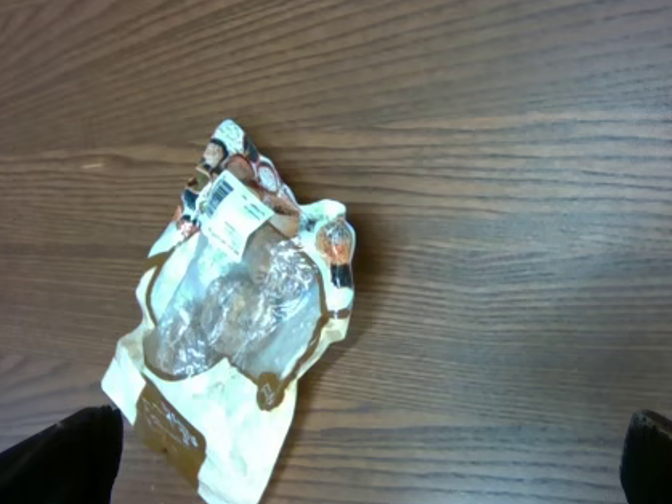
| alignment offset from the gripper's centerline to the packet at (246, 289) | 71 mm left, 74 mm down |
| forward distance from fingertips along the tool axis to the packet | 191 mm |
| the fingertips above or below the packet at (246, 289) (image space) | below |
